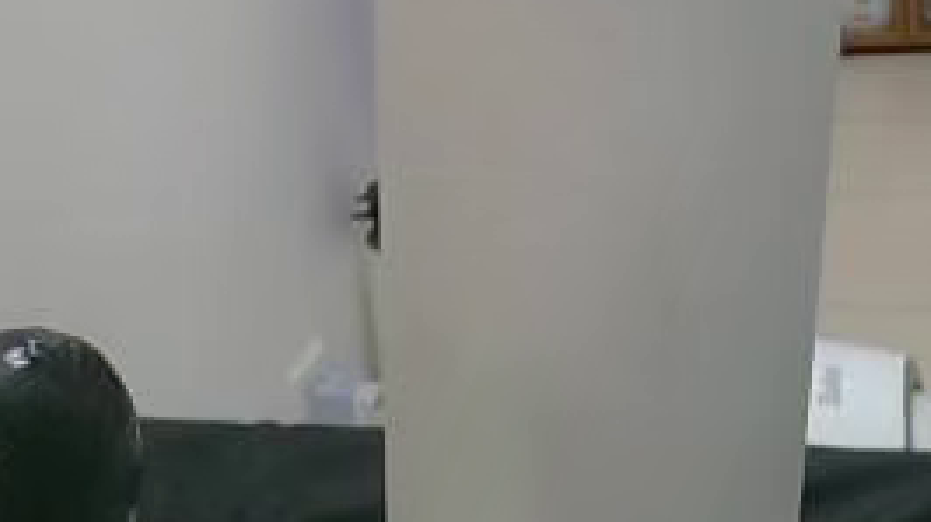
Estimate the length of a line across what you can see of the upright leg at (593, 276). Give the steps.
Physical size ≈ 3.1 cm
Opposite edges: (386, 276), (817, 276)
Size in pixels = 817 − 386 = 431 px
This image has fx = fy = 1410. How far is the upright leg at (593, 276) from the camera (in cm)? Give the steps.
Distance = focal length × physical size / size in pixels = 1410 × 3.1 / 431 = 10.1 cm
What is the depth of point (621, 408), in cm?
9.6
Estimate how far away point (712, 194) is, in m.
0.096
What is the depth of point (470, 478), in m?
0.101
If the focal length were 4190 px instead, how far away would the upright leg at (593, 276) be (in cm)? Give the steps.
Distance = focal length × physical size / size in pixels = 4190 × 3.1 / 431 = 30.1 cm
